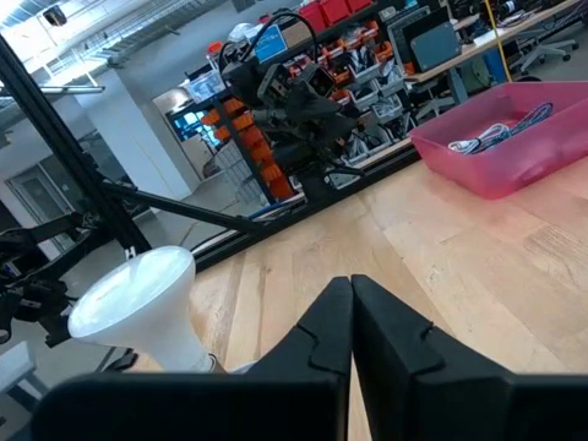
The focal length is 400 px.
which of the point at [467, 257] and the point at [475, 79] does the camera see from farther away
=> The point at [475, 79].
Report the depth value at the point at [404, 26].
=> 2.17 m.
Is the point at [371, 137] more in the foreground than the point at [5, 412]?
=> Nope.
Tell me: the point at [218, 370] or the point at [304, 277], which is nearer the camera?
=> The point at [218, 370].
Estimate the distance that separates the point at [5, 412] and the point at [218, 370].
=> 1.39 m.
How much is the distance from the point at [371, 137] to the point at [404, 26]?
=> 0.63 m.
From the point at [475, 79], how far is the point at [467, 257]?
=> 3.59 m.
